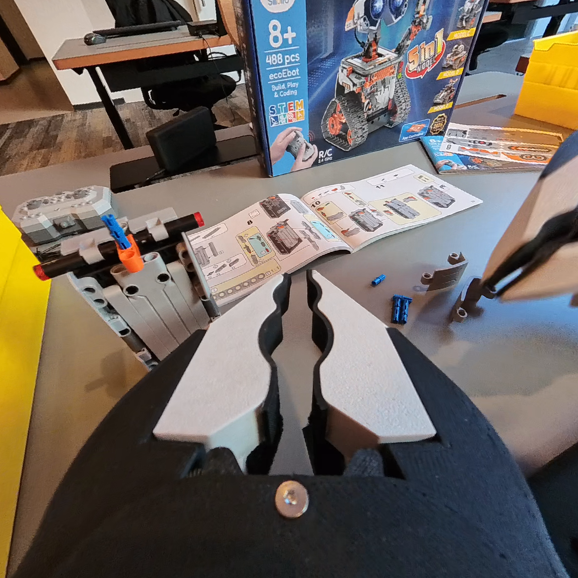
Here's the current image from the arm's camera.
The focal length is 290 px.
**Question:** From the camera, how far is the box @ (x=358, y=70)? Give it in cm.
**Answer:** 37.1 cm.

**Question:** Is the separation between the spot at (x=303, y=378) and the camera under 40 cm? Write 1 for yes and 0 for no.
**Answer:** 1

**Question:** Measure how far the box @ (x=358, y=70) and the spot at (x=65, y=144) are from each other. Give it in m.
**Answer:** 3.505 m.

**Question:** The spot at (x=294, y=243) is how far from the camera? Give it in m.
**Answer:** 0.293 m.

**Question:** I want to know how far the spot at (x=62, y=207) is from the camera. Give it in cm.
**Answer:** 34.6 cm.

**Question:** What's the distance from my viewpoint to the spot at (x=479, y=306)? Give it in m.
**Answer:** 0.233 m.

